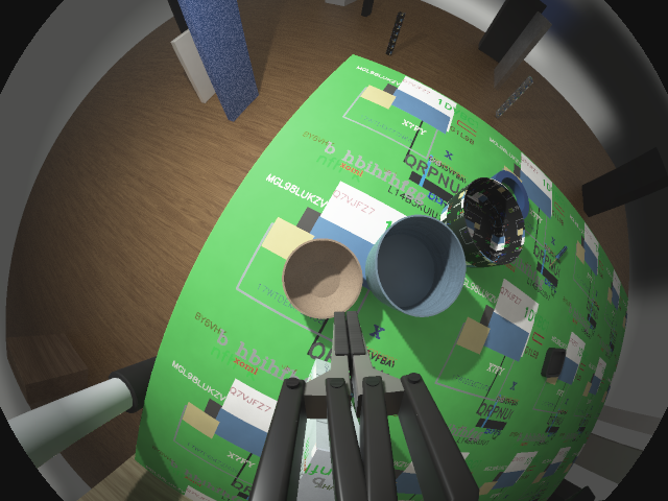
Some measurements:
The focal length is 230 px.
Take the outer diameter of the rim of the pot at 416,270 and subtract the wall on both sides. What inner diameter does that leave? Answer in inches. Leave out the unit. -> 4.7
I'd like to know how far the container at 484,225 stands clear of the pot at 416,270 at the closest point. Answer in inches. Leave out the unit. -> 1.0
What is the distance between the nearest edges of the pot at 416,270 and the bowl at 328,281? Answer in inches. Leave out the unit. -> 0.3
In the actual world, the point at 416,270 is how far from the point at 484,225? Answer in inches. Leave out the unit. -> 6.6
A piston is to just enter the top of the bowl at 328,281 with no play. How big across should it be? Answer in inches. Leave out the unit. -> 3.9
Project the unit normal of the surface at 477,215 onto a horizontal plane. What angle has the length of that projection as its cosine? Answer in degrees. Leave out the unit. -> 90
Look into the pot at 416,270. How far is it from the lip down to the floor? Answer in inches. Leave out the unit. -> 3.0
